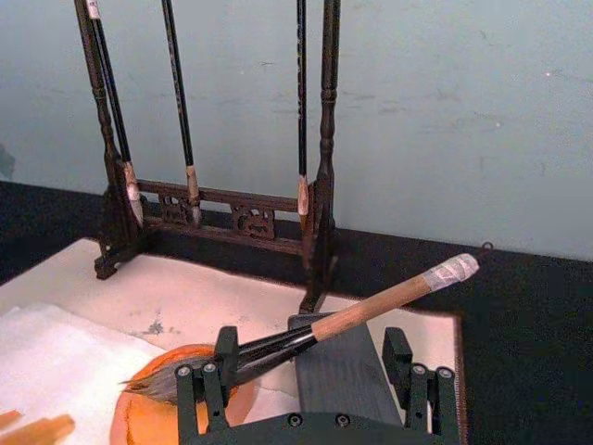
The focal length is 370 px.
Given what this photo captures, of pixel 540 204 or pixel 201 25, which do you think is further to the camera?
pixel 201 25

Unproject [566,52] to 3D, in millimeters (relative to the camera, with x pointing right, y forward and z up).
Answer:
(270, 359, 169)

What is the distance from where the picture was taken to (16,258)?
1.592 feet

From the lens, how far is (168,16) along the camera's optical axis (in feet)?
1.010

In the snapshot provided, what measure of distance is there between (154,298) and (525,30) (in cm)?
47.4

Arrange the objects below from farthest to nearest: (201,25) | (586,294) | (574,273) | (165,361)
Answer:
(201,25)
(574,273)
(586,294)
(165,361)

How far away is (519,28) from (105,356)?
19.92 inches

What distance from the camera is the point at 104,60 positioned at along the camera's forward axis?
13.87 inches

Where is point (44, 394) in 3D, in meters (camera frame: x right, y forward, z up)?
(-0.202, 0.291, -0.138)

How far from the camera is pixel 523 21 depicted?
0.360 m

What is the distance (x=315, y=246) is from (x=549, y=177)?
290mm

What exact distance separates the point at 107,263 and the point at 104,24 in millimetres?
357

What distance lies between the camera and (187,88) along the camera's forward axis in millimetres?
526

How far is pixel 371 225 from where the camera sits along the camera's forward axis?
51.9 cm

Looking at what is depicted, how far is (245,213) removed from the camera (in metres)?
0.379

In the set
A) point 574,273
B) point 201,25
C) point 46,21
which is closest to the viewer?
point 574,273

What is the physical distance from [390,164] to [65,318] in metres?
0.411

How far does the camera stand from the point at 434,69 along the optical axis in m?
0.406

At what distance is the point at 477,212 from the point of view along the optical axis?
0.459m

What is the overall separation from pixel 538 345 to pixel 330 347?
19.6cm

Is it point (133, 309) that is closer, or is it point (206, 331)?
point (206, 331)

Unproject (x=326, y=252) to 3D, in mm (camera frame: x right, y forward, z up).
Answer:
(32, 363, -29)

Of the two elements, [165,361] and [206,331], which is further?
[206,331]
